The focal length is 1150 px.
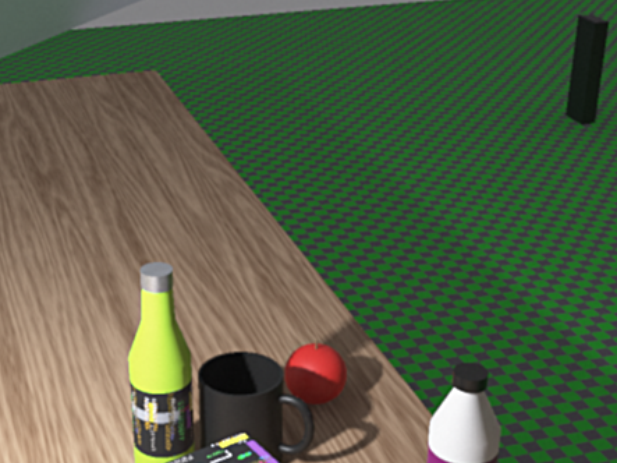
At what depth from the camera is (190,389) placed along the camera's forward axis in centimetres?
110.0

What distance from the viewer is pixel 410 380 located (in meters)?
2.665

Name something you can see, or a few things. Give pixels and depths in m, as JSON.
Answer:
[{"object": "mug", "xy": [247, 409], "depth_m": 1.105}]

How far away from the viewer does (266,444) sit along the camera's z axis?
1.133 m

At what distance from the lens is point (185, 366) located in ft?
3.549

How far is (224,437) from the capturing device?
3.677 feet

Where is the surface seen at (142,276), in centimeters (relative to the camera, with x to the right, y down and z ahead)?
(-15.2, 4.1, 104.8)

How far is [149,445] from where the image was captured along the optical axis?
110.4 centimetres

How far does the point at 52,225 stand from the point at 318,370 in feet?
2.026

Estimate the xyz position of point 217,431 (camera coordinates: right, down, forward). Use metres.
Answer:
(-0.089, 0.197, 1.122)

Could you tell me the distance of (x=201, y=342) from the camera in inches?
54.72

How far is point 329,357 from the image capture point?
49.18 inches
